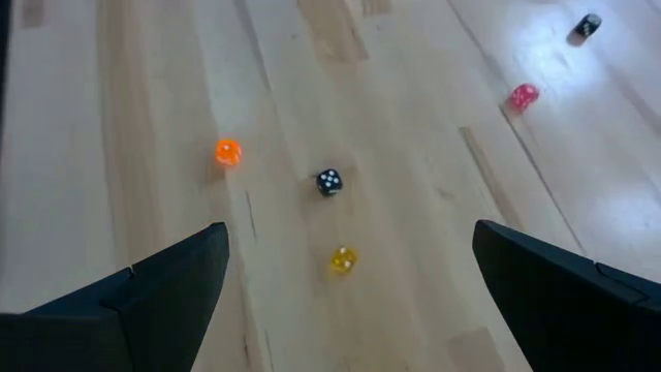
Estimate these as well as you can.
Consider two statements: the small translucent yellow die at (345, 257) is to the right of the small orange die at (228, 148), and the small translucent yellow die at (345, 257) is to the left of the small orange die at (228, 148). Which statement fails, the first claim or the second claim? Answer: the second claim
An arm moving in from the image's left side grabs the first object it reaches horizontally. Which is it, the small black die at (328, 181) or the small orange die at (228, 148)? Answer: the small orange die
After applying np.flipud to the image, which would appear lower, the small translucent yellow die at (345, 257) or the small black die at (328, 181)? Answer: the small black die
